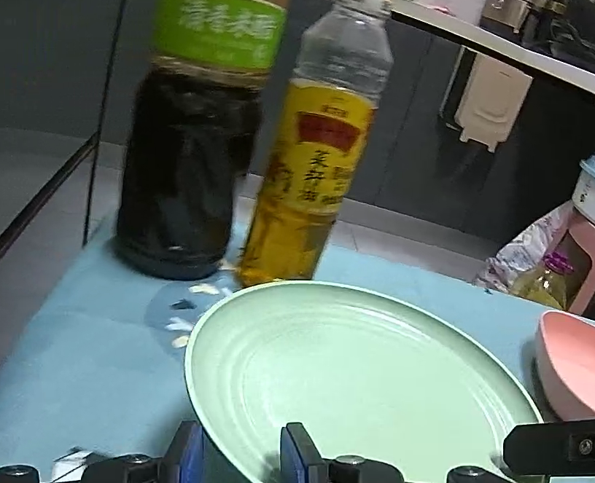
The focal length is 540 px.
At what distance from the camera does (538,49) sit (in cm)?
154.9

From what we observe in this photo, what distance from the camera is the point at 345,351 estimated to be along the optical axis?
217 mm

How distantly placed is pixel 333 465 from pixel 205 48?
0.23 metres

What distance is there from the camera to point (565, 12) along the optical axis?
1508 millimetres

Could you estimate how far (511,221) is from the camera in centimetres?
181.3

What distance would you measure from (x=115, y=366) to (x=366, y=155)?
4.994 ft

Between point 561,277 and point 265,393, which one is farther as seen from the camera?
point 561,277

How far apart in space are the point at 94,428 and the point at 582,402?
29.1 centimetres

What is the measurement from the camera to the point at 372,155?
1.71 m

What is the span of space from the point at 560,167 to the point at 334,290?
68.62 inches

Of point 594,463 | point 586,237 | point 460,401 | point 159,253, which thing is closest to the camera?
point 594,463

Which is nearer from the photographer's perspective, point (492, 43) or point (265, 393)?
point (265, 393)

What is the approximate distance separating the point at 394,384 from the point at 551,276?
1216 mm

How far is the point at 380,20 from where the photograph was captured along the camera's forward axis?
0.30m

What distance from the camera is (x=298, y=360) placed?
204 millimetres

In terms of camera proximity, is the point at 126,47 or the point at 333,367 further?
the point at 126,47

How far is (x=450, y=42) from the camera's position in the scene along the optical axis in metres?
1.55

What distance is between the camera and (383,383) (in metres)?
0.21

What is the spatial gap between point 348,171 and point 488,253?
1.67 m

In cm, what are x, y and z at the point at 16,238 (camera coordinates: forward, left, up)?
(52.8, 29.7, 0.9)

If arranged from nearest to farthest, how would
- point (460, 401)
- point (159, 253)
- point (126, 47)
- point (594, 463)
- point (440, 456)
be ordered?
1. point (594, 463)
2. point (440, 456)
3. point (460, 401)
4. point (159, 253)
5. point (126, 47)

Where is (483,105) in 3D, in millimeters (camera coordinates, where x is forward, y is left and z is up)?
(1521, -551, 407)

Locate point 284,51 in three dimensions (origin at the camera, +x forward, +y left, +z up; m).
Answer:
(1.558, 0.030, 0.565)
